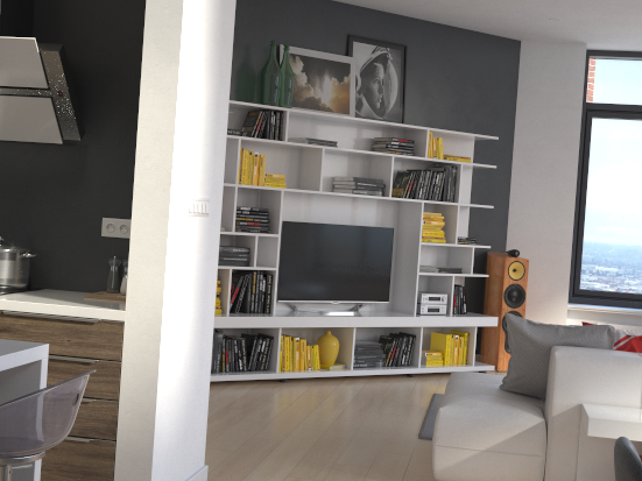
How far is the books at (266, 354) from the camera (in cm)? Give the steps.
Endpoints: (266, 334), (261, 371)
Real size ≈ 27.7 cm
Size in pixels = sqrt((266 - 261)^2 + (371 - 334)^2) = 37 px
Focal length ≈ 1030 px
Distance = focal length * real size / size in pixels = 1030 * 27.7 / 37 = 771.1 cm
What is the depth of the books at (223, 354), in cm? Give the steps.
Endpoints: (223, 334), (223, 373)
Real size ≈ 28.7 cm
Size in pixels = 373 - 334 = 39 px
Distance = focal length * real size / size in pixels = 1030 * 28.7 / 39 = 758.0 cm
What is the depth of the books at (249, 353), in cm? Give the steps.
Endpoints: (248, 334), (251, 370)
Real size ≈ 27.0 cm
Size in pixels = sqrt((251 - 248)^2 + (370 - 334)^2) = 36 px
Distance = focal length * real size / size in pixels = 1030 * 27.0 / 36 = 772.5 cm
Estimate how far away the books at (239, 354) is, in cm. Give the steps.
Endpoints: (235, 336), (239, 372)
Real size ≈ 27.1 cm
Size in pixels = sqrt((239 - 235)^2 + (372 - 336)^2) = 36 px
Distance = focal length * real size / size in pixels = 1030 * 27.1 / 36 = 775.4 cm
